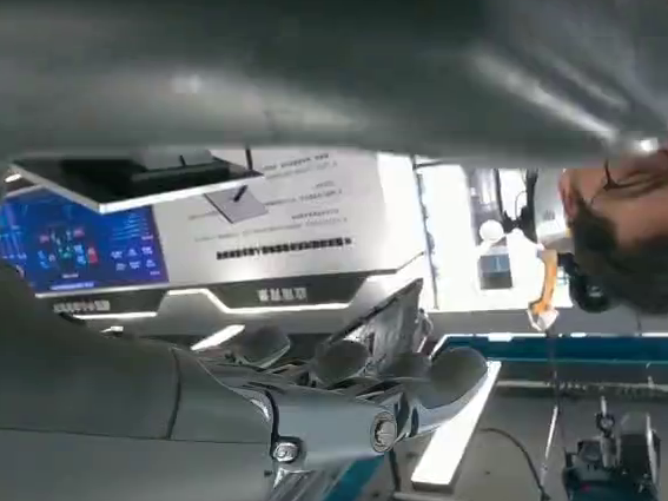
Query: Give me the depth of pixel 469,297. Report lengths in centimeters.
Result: 574.3 centimeters.
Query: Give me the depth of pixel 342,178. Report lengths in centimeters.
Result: 540.4 centimeters.
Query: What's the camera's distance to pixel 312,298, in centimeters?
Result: 582.5 centimeters.
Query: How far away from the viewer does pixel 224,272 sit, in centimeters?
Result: 632.3 centimeters.
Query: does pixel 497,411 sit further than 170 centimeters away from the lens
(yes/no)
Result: Yes.
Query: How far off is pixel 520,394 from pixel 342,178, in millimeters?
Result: 2708 millimeters.
